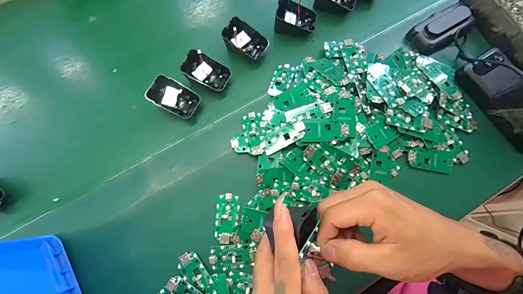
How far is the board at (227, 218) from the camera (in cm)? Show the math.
Opposite edges: (227, 192), (227, 244)
True size ~ 7.0 cm
Size in the image = 244 - 192 = 52 px
Focal length ~ 250 px
Depth = focal length * true size / size in the image = 250 * 7.0 / 52 = 33.7 cm
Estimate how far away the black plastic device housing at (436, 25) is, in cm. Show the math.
Opposite edges: (411, 46), (470, 9)
True size ~ 11.2 cm
Size in the image = sqrt((470 - 411)**2 + (46 - 9)**2) = 70 px
Depth = focal length * true size / size in the image = 250 * 11.2 / 70 = 40.0 cm
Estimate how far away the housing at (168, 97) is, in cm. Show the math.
Opposite edges: (151, 85), (195, 111)
True size ~ 7.7 cm
Size in the image = sqrt((195 - 151)**2 + (111 - 85)**2) = 51 px
Depth = focal length * true size / size in the image = 250 * 7.7 / 51 = 37.7 cm
